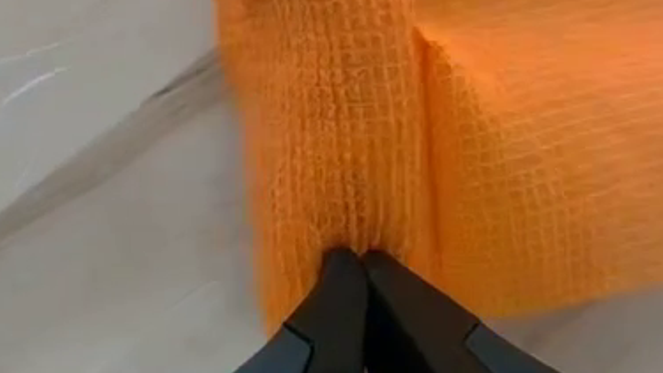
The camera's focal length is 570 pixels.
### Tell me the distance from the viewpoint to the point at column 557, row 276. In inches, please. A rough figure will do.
About 5 inches.

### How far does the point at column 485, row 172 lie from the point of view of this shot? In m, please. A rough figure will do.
That's 0.12 meters.

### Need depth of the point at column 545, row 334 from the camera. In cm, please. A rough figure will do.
Somewhere near 14 centimeters.

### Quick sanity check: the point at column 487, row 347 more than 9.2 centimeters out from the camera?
no

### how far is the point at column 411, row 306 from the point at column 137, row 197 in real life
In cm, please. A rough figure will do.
Estimated: 7 centimeters.

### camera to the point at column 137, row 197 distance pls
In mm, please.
The camera is 126 millimeters from the point at column 137, row 197.

